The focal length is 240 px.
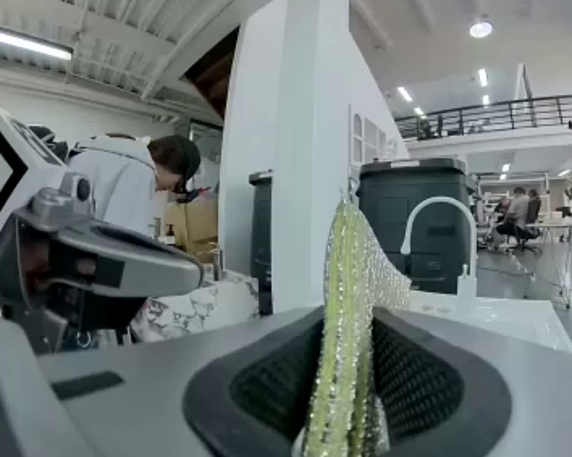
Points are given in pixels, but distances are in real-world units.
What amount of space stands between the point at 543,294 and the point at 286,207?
2.505 meters

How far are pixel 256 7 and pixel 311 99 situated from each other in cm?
144.0

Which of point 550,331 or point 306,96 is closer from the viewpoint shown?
point 550,331

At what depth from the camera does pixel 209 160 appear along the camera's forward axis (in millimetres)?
2487

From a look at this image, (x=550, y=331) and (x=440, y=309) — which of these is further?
(x=440, y=309)

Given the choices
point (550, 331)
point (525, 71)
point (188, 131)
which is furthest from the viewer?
point (525, 71)

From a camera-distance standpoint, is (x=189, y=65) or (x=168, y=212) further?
(x=189, y=65)

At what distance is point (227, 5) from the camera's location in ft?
4.940

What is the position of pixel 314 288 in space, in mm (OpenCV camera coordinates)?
(93, 209, 848)

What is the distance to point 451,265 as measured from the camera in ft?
2.901

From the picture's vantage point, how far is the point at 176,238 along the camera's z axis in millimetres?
1751

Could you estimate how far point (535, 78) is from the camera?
2913 millimetres

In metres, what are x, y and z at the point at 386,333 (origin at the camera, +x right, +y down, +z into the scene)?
(0.036, 0.041, 0.085)

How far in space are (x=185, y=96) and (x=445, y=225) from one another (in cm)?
359.0

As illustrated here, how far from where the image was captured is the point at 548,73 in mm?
2655

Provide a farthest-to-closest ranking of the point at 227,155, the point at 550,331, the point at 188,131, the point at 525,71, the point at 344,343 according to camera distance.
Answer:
the point at 525,71, the point at 188,131, the point at 227,155, the point at 550,331, the point at 344,343

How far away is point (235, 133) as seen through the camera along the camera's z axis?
1698mm

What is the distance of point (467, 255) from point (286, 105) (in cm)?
100.0

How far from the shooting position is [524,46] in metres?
2.729

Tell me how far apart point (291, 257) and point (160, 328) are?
504 millimetres

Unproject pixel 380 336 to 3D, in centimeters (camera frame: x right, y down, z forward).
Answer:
(3.5, 4.4, 9.0)

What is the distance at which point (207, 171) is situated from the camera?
97.51 inches

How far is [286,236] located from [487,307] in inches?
28.42
